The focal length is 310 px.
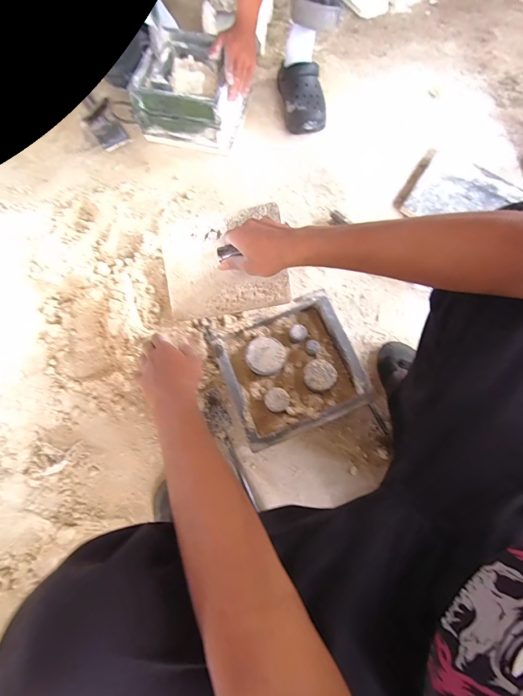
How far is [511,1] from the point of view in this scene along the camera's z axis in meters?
1.023

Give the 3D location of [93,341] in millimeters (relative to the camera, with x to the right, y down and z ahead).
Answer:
(-376, -15, 704)

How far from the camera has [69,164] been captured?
85.8 centimetres

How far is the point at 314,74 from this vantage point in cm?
78.8

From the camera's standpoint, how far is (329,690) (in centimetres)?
17.1

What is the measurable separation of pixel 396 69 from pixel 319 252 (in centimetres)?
95.3

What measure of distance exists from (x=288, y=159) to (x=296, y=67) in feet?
0.699

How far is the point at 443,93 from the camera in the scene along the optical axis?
905 mm

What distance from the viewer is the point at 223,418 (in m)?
0.670

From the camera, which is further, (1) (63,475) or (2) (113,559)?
(1) (63,475)

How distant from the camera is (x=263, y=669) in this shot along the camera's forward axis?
0.570 feet

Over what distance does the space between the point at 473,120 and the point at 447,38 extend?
1.007 ft

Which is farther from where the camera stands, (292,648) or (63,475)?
(63,475)

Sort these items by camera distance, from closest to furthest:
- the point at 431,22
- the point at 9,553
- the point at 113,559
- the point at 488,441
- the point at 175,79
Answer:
the point at 113,559
the point at 488,441
the point at 9,553
the point at 175,79
the point at 431,22

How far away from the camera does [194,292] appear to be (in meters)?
0.531

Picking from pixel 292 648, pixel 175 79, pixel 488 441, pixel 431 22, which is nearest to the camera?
pixel 292 648

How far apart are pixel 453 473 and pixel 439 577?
0.097m

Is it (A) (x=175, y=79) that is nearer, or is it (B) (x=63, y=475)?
(B) (x=63, y=475)

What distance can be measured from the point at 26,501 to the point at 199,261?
1.820 ft

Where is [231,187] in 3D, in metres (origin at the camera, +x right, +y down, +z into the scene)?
(-0.078, -0.416, 0.814)

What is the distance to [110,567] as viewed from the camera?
22.0cm

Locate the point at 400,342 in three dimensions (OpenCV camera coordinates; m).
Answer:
(0.318, -0.014, 0.721)

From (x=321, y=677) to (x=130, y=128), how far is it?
1.098 meters
